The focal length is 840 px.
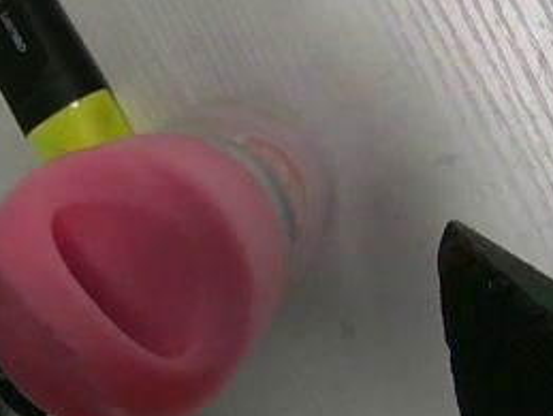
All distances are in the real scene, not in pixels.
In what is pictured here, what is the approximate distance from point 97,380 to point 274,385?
13.8 centimetres

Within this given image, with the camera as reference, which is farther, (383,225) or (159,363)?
(383,225)

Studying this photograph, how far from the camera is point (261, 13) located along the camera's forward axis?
227 millimetres

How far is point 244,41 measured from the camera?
22.9 cm

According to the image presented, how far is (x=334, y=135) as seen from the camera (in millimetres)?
230

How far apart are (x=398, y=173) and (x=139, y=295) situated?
129 millimetres

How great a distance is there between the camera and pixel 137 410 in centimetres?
11.4

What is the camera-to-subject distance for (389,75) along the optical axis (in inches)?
8.86

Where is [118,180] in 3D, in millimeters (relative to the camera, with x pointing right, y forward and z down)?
(-22, 116, -4)

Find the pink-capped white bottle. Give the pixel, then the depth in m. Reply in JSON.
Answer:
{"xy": [141, 280], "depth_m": 0.113}

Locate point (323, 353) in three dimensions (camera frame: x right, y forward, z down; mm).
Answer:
(13, 241, 41)

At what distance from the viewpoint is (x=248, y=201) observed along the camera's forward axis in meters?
0.13

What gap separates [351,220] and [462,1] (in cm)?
6.6

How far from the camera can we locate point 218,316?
0.12m

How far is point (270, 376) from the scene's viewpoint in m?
0.24

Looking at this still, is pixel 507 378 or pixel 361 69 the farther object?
pixel 361 69

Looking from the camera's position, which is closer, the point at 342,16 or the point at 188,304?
the point at 188,304
